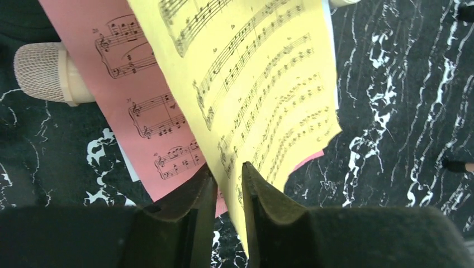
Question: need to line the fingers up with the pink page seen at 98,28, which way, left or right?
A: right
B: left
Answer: B

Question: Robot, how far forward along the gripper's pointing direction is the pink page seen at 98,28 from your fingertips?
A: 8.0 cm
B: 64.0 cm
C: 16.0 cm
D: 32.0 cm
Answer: A

